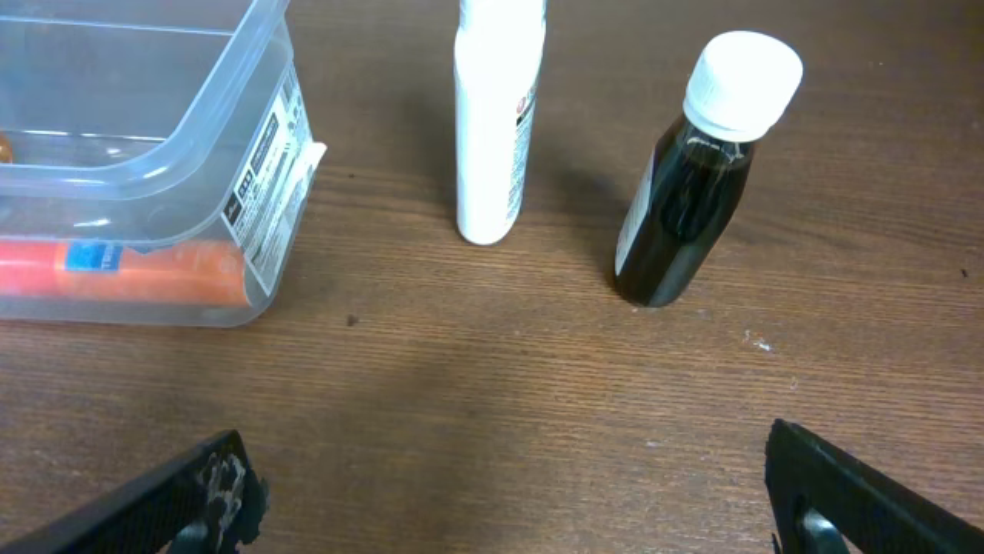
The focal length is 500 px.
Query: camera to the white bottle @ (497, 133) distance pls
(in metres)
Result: Roughly 0.190 metres
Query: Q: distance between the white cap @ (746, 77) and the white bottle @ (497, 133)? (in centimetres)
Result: Roughly 8.5 centimetres
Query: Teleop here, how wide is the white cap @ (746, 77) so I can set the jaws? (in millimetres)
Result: Roughly 30 millimetres
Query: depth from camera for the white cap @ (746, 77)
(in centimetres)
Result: Roughly 14.9 centimetres
